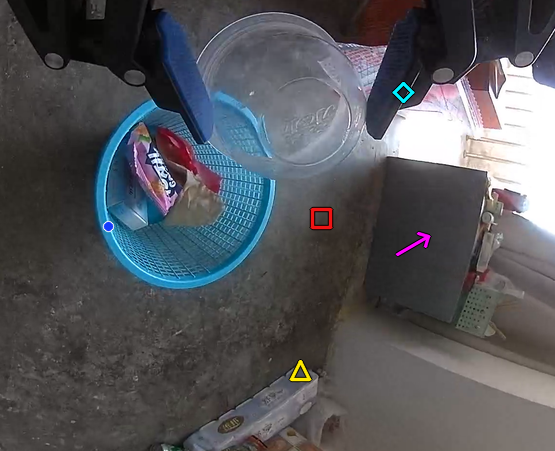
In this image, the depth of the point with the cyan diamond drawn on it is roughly 79 mm.
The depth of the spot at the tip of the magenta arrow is 974 mm.
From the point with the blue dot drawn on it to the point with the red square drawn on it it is 674 mm.
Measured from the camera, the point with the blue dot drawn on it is 270 mm away.
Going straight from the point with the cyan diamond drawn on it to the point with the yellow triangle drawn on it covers 1081 mm.
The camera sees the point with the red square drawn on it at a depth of 874 mm.
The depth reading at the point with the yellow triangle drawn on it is 999 mm.
